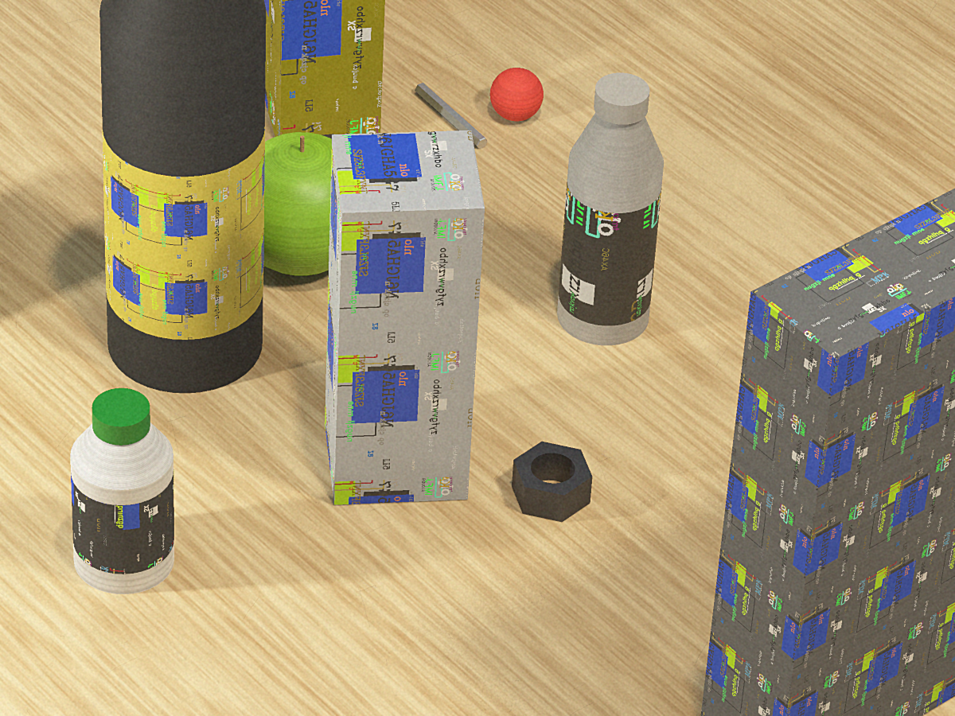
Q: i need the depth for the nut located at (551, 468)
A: The scene depth at the nut located at (551, 468) is 2.15 meters.
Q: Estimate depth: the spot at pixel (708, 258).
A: Looking through the camera, the spot at pixel (708, 258) is about 2.30 meters away.
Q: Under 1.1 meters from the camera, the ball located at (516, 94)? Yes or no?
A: No
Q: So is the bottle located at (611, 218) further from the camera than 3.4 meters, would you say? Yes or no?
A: No
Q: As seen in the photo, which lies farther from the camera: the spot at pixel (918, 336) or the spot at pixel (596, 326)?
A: Depth comparison of the spot at pixel (918, 336) and the spot at pixel (596, 326): the farther is the spot at pixel (596, 326).
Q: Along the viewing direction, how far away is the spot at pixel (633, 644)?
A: Looking through the camera, the spot at pixel (633, 644) is about 2.06 meters away.
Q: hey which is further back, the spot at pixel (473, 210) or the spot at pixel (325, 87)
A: Comparing the spot at pixel (473, 210) with the spot at pixel (325, 87), the object at greater depth is the spot at pixel (325, 87).
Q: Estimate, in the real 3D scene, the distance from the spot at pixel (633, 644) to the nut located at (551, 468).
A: The Euclidean distance from the spot at pixel (633, 644) to the nut located at (551, 468) measures 0.13 meters.
